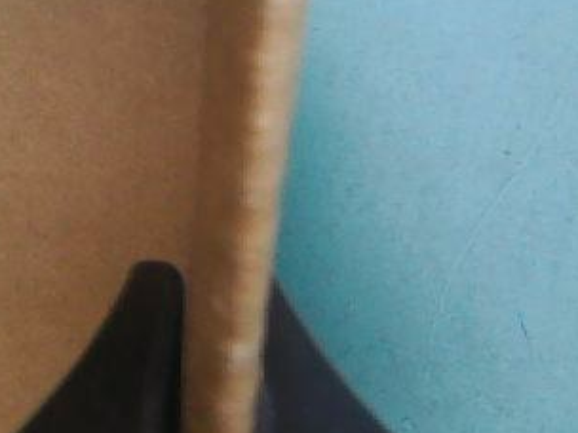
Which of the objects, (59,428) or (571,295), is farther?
(571,295)

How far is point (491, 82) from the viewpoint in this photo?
31.6 centimetres

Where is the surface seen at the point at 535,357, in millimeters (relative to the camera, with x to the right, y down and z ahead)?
(75, 43, 312)

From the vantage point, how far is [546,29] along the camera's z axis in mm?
316

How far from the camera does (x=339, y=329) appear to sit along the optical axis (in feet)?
1.030

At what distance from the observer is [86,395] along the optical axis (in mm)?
88

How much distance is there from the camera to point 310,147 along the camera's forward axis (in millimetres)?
317

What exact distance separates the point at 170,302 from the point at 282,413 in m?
0.024

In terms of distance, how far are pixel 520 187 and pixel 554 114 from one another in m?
0.026

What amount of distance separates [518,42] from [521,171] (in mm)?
43

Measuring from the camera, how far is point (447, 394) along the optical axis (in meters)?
0.312

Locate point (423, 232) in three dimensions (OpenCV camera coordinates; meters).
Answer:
(0.043, 0.005, 0.315)

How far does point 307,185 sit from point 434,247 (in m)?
0.045

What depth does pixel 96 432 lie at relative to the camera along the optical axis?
8.2 centimetres

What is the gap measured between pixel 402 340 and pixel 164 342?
0.222m

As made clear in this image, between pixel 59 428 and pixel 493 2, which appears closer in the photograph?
pixel 59 428

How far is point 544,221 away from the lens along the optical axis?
1.029ft

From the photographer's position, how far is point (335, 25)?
319 millimetres

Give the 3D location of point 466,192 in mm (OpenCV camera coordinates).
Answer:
(57, -8, 315)

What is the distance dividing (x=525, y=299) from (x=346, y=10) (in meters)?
0.109
